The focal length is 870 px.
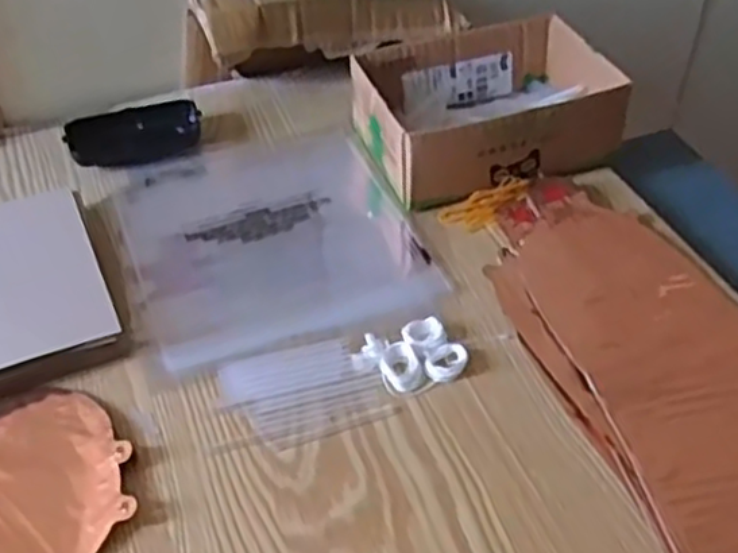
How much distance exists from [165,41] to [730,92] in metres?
0.837

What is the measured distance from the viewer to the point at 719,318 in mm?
575

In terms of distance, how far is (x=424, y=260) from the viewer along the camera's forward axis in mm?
632

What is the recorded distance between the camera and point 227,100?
0.789 m

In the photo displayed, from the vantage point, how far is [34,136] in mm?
752

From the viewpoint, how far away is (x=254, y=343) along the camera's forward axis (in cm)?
57.2

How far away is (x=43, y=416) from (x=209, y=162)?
276 mm

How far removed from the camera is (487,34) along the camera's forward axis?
2.422ft

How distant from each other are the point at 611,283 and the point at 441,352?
12.9 centimetres

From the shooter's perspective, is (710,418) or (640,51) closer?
(710,418)

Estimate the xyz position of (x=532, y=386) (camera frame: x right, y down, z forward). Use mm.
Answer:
(102, 69, 548)

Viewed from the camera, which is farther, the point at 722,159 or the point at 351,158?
the point at 722,159

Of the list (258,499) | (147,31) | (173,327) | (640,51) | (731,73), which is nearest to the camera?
(258,499)

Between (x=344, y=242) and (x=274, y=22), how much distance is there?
0.232m

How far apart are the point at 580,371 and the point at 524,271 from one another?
91 millimetres

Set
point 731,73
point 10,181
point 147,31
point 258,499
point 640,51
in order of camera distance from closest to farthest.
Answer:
1. point 258,499
2. point 10,181
3. point 147,31
4. point 640,51
5. point 731,73

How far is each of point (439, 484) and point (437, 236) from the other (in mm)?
218

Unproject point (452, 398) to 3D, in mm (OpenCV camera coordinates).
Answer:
(52, 76, 542)

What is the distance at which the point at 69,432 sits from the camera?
51.6 centimetres

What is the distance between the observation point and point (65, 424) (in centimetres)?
52.3

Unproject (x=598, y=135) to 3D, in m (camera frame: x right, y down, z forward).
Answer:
(0.175, -0.108, 0.674)

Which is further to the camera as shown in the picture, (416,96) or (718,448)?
(416,96)

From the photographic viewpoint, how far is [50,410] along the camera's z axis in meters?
0.534
